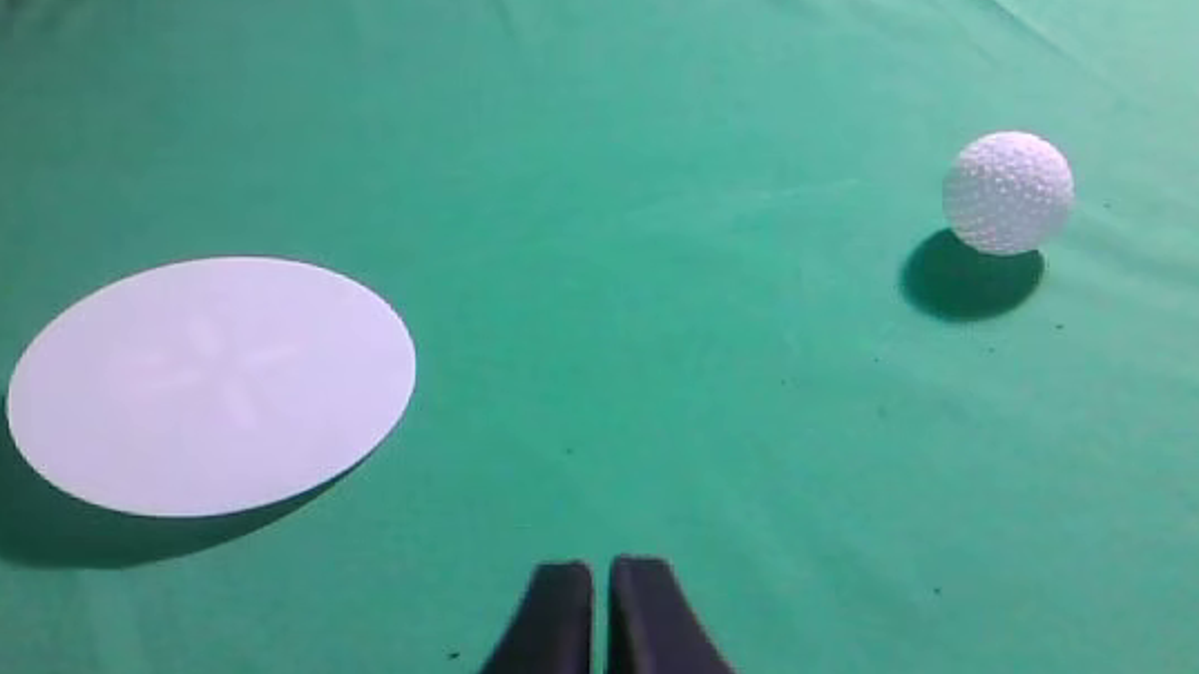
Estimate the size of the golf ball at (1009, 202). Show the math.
True size ≈ 3.9 cm
Edges: (1009, 132), (1009, 255)
Apparent size = 255 − 132 = 123 px
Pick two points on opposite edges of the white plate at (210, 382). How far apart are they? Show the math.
True size ≈ 11.9 cm
Edges: (10, 387), (414, 387)
Apparent size = 414 − 10 = 404 px
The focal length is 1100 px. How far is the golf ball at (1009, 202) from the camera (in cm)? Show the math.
Distance from the camera = focal length × true size / apparent size = 1100 × 3.9 / 123 = 34.9 cm
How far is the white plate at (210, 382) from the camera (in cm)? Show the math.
Distance from the camera = focal length × true size / apparent size = 1100 × 11.9 / 404 = 32.4 cm
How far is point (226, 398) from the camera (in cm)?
33.3
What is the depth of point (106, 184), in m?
0.450
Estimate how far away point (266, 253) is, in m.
0.404
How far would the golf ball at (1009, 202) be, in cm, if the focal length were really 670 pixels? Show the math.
Distance from the camera = focal length × true size / apparent size = 670 × 3.9 / 123 = 21.2 cm
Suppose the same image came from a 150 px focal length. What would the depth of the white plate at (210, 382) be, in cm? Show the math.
Distance from the camera = focal length × true size / apparent size = 150 × 11.9 / 404 = 4.4 cm
